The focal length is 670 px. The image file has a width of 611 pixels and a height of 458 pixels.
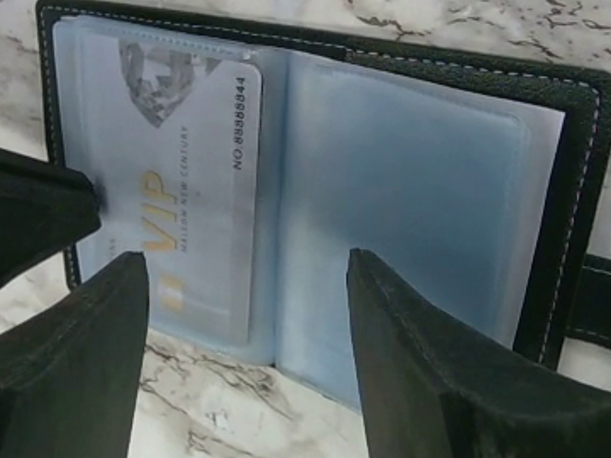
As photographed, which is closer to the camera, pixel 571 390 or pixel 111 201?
pixel 571 390

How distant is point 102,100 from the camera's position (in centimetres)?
18.1

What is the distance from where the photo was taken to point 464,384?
76 mm

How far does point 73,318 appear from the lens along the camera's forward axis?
0.333 ft

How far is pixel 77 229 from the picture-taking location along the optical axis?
0.189 meters

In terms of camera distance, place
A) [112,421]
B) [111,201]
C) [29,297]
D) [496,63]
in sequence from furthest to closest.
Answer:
[29,297], [111,201], [496,63], [112,421]

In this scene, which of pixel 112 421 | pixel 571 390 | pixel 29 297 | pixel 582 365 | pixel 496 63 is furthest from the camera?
pixel 29 297

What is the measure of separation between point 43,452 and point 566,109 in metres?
0.108

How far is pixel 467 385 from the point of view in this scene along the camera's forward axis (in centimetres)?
7.5

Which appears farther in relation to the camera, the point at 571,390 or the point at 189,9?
the point at 189,9

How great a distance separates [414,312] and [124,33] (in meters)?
0.111

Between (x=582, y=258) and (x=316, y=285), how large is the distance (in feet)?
0.216

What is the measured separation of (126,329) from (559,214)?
0.088 m

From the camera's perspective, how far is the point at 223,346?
0.655 feet

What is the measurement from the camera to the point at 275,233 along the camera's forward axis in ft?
0.585

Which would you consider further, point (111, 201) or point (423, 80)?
point (111, 201)

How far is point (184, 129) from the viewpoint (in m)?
0.173

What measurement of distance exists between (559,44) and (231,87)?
0.245ft

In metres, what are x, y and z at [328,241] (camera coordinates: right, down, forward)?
(0.006, 0.003, 0.170)

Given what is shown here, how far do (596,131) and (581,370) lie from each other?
0.061 meters

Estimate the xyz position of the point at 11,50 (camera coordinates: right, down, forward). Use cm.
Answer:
(-9.6, -5.8, 20.9)

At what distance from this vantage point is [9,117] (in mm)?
223

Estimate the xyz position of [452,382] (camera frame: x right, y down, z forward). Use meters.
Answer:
(0.016, 0.017, 0.077)
